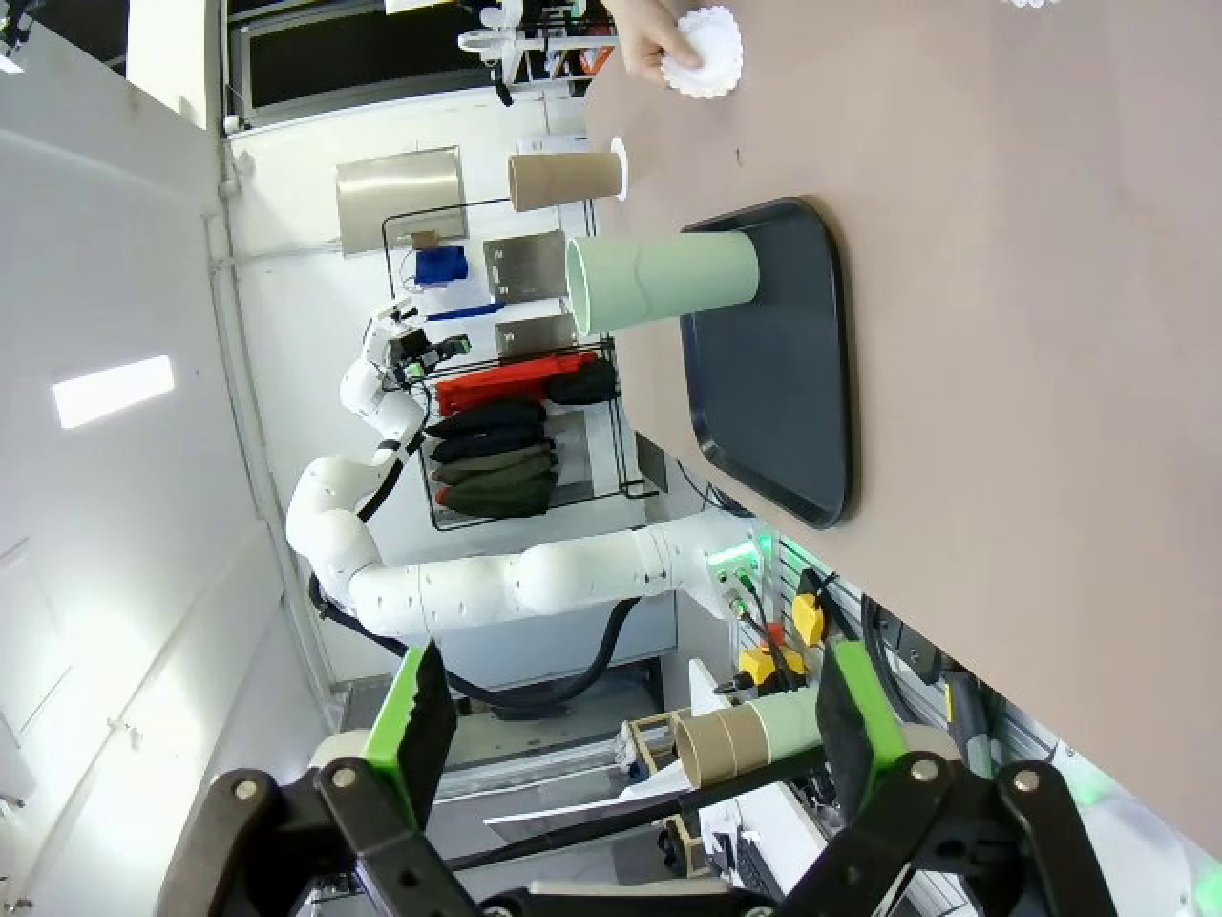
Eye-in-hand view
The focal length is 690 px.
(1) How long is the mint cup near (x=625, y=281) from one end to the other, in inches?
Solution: Maybe 6.7in.
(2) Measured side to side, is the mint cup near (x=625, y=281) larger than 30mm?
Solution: yes
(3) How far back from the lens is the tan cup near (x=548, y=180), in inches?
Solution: It's about 35.3in away.
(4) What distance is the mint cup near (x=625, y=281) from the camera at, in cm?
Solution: I'd estimate 54.3cm.
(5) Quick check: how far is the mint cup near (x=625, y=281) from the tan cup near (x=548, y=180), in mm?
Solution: It's about 450mm.
